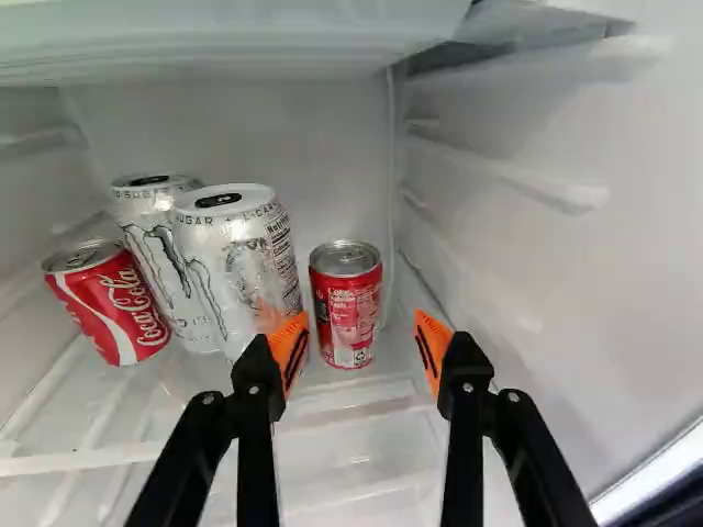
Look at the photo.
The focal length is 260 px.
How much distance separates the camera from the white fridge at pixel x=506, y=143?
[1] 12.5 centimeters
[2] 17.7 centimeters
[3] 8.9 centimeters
[2] 17.7 centimeters
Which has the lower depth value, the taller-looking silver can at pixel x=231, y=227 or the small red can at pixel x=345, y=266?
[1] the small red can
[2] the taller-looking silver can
[2] the taller-looking silver can
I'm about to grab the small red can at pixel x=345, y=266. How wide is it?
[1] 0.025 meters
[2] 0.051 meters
[2] 0.051 meters
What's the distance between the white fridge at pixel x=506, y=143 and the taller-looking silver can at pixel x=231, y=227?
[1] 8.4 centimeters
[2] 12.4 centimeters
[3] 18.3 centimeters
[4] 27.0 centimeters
[3] 18.3 centimeters
